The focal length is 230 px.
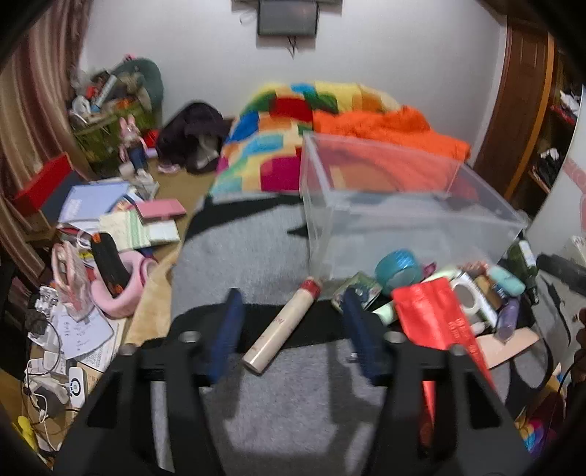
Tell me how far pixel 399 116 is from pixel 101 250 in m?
0.919

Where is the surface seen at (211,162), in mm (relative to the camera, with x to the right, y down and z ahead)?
(-332, -300, 831)

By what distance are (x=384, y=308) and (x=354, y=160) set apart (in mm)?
196

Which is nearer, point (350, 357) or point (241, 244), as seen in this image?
point (350, 357)

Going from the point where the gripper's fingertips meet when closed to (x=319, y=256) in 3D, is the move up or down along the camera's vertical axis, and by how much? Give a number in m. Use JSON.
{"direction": "up", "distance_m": 0.020}

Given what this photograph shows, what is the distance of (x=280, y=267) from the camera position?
7.70 inches

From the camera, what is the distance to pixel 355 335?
8.8 cm

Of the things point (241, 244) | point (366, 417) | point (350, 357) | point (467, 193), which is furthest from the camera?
point (467, 193)

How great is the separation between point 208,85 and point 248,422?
185.6cm

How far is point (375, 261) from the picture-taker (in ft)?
0.577

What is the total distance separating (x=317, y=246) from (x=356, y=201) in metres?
0.150

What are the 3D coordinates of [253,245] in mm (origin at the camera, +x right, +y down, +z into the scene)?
(-39, 8, 216)

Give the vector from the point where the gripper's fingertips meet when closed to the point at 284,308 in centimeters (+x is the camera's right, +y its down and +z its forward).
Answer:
(-0.6, 1.6, 2.3)

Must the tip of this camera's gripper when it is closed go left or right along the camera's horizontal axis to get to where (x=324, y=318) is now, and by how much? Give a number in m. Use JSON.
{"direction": "right", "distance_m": 0.024}

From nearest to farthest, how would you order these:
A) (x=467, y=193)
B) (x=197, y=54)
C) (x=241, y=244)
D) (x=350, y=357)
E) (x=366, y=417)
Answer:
(x=366, y=417)
(x=350, y=357)
(x=241, y=244)
(x=467, y=193)
(x=197, y=54)

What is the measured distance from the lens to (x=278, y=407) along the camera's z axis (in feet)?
0.356

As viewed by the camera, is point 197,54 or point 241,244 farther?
point 197,54

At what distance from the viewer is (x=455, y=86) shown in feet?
4.284

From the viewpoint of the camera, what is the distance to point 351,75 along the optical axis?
4.477 feet

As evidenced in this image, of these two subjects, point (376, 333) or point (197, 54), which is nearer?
point (376, 333)

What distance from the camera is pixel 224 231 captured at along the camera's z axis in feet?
0.752

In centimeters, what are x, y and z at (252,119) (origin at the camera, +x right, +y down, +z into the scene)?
(-14.4, -41.3, 70.9)

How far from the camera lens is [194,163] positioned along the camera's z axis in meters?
0.824

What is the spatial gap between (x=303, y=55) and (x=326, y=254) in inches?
67.30

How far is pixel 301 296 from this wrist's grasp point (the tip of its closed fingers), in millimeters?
32

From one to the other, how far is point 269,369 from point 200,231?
16.1cm

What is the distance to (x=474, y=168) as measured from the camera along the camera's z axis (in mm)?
1845
